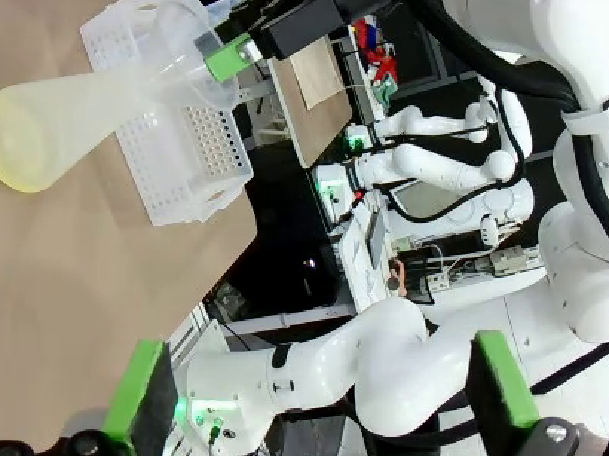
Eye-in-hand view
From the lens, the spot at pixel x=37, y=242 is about 46.7 cm away.
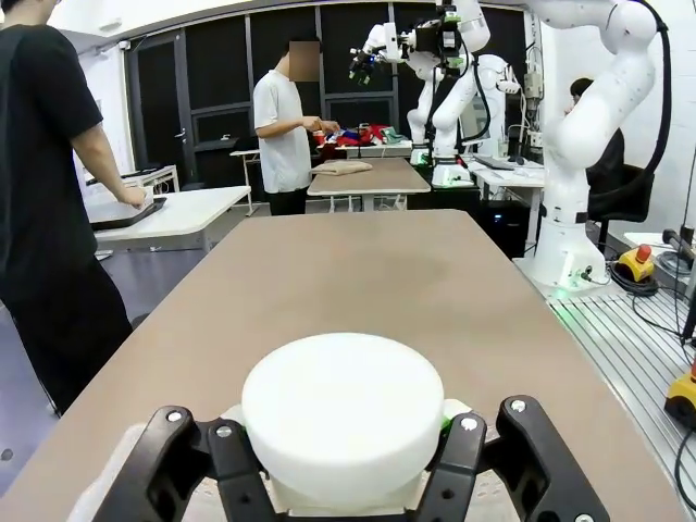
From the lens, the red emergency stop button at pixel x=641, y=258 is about 80.2 cm away.
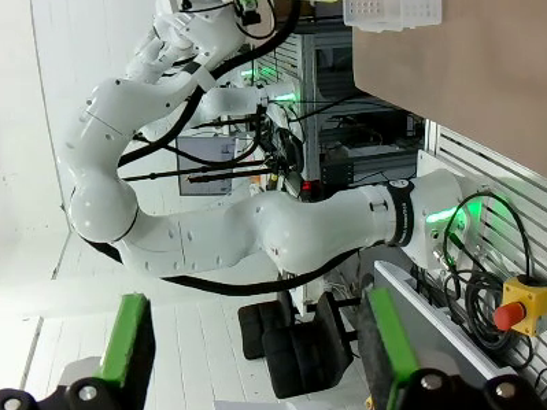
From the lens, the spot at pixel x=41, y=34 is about 421.0 cm away.
